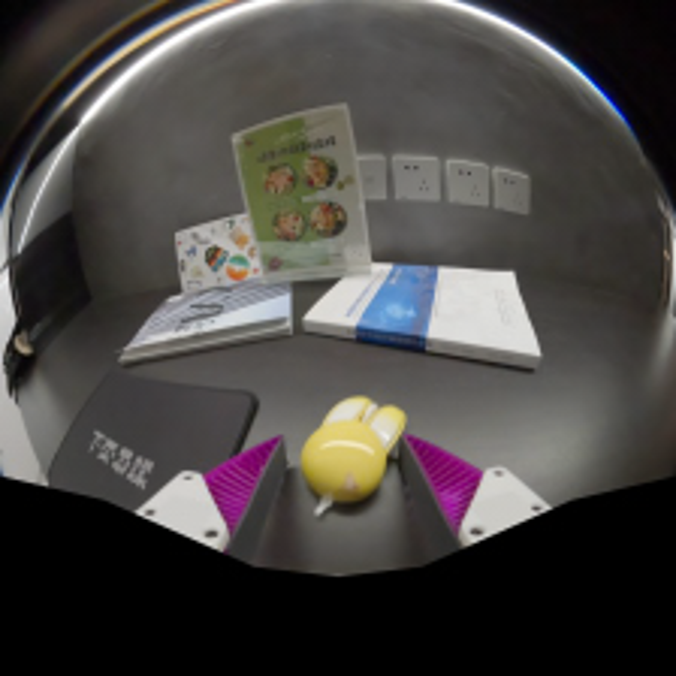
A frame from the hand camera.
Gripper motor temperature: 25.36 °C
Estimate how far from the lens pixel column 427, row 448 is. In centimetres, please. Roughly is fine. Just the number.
14
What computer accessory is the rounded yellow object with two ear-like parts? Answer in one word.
Mouse
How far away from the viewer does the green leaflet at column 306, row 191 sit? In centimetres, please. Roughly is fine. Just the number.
39
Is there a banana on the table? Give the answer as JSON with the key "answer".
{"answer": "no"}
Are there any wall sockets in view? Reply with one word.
Yes
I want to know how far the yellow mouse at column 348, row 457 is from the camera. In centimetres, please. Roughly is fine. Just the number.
16
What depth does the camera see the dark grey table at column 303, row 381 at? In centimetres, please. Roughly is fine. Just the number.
28
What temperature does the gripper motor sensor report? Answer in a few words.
25.36 °C
